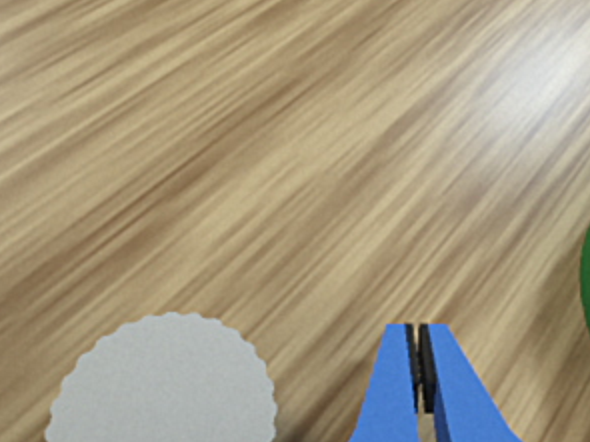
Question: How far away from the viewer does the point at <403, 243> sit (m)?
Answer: Looks like 0.118 m.

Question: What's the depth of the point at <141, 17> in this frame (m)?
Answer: Roughly 0.125 m.

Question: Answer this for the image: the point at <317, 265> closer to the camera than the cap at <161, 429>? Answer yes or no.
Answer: No

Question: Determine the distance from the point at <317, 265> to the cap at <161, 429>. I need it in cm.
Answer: Straight line: 4.5 cm.

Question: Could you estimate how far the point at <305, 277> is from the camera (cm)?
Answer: About 11.1 cm.

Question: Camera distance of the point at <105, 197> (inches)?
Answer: Approximately 4.3 in.

